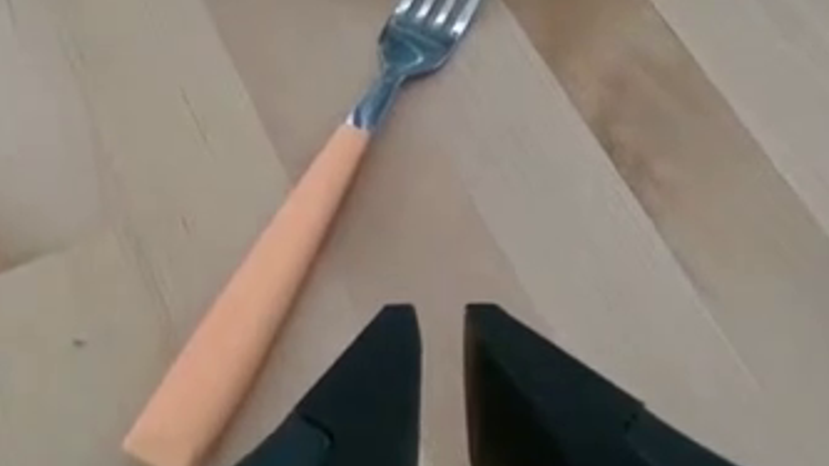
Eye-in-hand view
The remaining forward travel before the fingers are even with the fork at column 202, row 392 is 0.078 m.
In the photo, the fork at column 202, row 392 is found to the left of the gripper.
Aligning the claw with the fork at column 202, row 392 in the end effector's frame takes 0.054 m to the left and 0.060 m down.
